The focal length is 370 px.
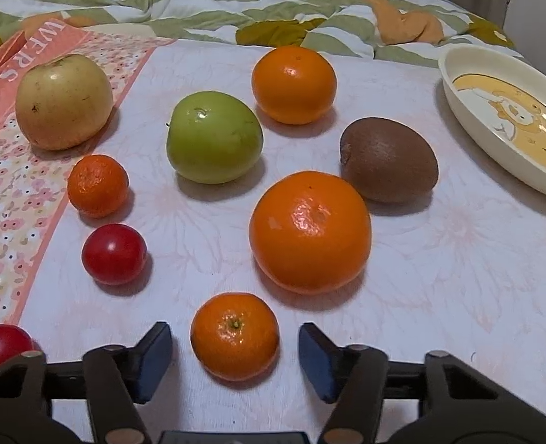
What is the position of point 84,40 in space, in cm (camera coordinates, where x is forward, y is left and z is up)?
(36.4, 21.5, 22.0)

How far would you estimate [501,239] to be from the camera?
211 millimetres

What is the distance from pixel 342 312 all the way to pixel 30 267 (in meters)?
0.173

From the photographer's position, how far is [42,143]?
21.7 centimetres

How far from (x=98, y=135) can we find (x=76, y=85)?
0.047 m

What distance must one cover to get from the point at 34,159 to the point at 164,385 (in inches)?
7.50

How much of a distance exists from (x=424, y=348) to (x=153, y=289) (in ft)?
0.456

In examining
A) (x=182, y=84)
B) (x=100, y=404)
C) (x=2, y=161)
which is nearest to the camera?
(x=100, y=404)

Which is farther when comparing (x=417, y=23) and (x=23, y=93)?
(x=417, y=23)

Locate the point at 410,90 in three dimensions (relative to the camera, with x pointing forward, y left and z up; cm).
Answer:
(30.0, -12.3, 11.5)

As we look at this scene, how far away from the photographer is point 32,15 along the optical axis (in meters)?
0.727

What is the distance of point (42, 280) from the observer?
175 mm

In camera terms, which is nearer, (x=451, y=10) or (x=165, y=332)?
(x=165, y=332)

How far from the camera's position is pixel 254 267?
0.190 m

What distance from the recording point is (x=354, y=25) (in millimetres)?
691

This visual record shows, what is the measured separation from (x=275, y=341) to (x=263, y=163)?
0.122 m

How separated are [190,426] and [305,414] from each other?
50mm

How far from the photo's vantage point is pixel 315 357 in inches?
4.57

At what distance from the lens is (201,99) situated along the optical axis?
0.195 meters

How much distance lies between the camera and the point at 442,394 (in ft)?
0.227

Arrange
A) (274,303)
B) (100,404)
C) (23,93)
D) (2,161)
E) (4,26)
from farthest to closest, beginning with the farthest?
(4,26), (2,161), (23,93), (274,303), (100,404)

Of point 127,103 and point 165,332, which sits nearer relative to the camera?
point 165,332

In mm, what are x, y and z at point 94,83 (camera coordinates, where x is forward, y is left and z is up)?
(217, 117, 94)
